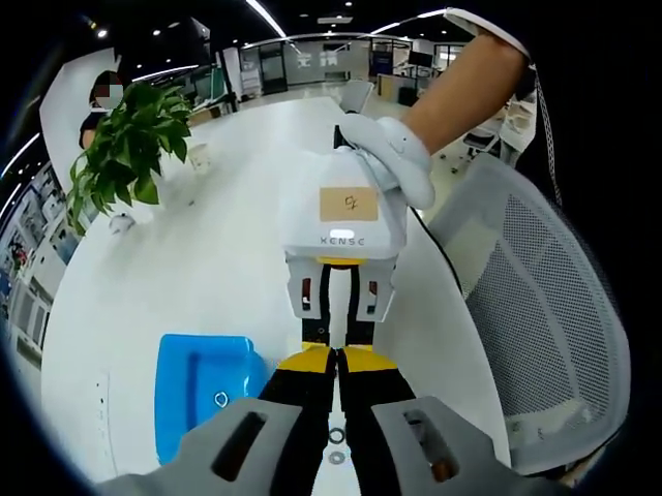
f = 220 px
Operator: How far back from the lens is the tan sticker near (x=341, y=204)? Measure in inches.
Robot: about 3.8 inches
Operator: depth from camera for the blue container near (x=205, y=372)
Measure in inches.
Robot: about 7.7 inches
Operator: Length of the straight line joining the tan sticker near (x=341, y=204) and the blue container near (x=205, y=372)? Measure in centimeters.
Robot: about 25.1 centimeters
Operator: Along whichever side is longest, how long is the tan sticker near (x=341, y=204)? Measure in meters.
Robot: about 0.025 meters
